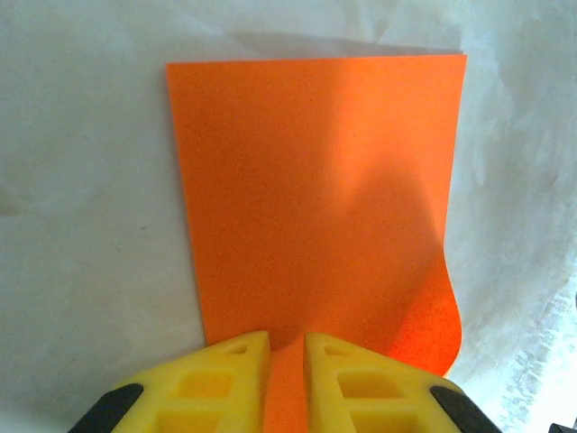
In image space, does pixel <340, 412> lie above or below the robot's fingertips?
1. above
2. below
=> 2. below
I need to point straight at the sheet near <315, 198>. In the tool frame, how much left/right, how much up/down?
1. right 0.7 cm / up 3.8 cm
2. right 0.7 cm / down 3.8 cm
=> 1. right 0.7 cm / up 3.8 cm
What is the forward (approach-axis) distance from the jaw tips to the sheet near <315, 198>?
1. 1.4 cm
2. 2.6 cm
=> 1. 1.4 cm
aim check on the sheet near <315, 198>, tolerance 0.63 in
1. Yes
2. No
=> 2. No
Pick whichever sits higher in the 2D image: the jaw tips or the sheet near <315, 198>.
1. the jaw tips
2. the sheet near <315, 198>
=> 2. the sheet near <315, 198>
